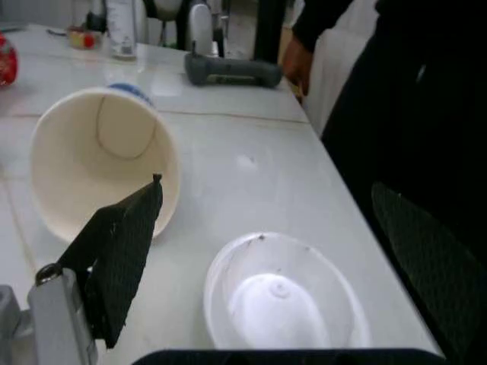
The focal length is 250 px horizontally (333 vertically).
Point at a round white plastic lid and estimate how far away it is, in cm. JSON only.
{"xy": [285, 300], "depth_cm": 16.1}
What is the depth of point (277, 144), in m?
0.347
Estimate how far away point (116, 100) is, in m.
0.157
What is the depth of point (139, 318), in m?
0.145
